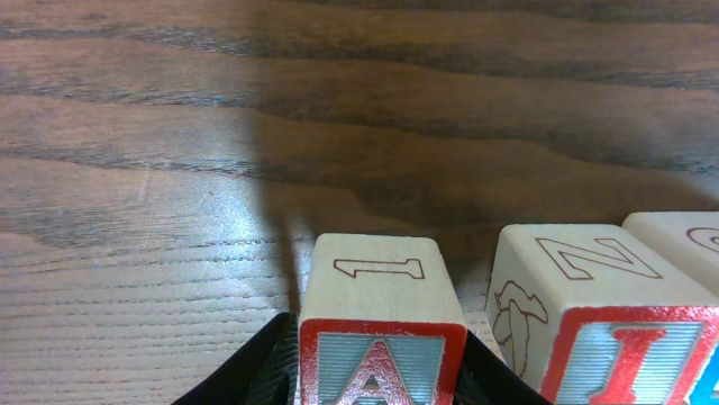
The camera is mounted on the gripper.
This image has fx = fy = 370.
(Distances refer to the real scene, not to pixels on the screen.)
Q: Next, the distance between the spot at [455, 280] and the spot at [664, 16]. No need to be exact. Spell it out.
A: Three inches.
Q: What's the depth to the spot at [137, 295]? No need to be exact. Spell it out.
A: Four inches.
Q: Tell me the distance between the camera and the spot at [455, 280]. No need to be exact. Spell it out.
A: Four inches.
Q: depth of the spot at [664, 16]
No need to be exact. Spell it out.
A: Three inches.
